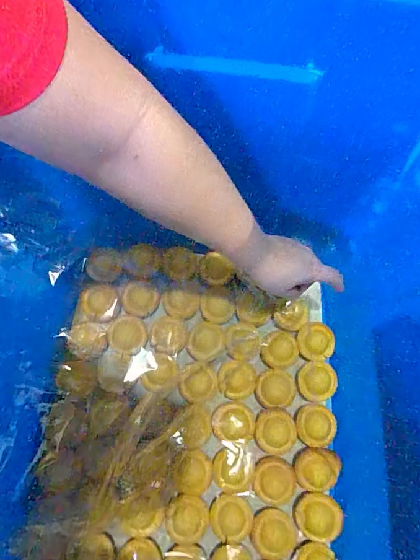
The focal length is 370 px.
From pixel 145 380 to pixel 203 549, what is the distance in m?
0.249

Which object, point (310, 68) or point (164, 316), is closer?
point (310, 68)

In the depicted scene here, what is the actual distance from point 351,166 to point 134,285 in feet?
1.239

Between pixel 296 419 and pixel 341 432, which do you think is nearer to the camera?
pixel 296 419

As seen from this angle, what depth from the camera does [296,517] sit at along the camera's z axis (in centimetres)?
53.6

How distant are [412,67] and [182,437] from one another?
54.3 cm

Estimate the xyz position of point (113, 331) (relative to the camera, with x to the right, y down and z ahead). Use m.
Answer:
(-0.159, 0.084, 0.605)

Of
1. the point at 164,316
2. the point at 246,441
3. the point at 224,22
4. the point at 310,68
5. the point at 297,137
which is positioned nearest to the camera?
the point at 224,22

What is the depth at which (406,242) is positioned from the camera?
1.643ft

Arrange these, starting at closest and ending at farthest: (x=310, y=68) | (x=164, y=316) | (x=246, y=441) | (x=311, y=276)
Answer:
(x=310, y=68)
(x=311, y=276)
(x=246, y=441)
(x=164, y=316)

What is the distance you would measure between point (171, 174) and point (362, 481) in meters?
0.593

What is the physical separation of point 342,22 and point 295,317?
1.383ft

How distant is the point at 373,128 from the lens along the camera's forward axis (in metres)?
0.382

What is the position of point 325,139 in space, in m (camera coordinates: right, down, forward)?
(0.128, -0.156, 0.408)

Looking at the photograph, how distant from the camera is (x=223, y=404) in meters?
0.590

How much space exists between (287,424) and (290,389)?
5.3cm

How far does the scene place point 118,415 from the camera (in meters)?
0.570

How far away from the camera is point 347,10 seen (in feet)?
0.942

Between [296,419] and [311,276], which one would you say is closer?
[311,276]

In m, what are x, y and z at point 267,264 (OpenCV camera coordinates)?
(0.074, -0.020, 0.474)

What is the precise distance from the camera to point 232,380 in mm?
604

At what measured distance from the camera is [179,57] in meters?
0.328

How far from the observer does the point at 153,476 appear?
55.0cm
